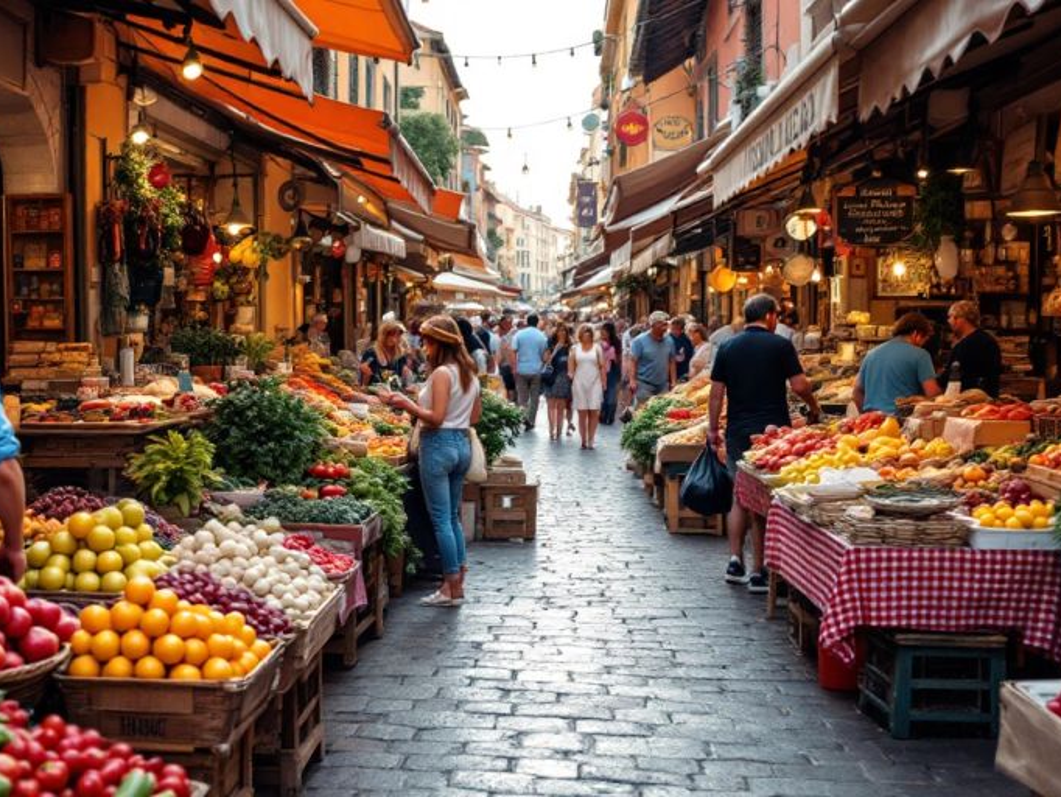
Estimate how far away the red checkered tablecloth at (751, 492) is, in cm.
926.6
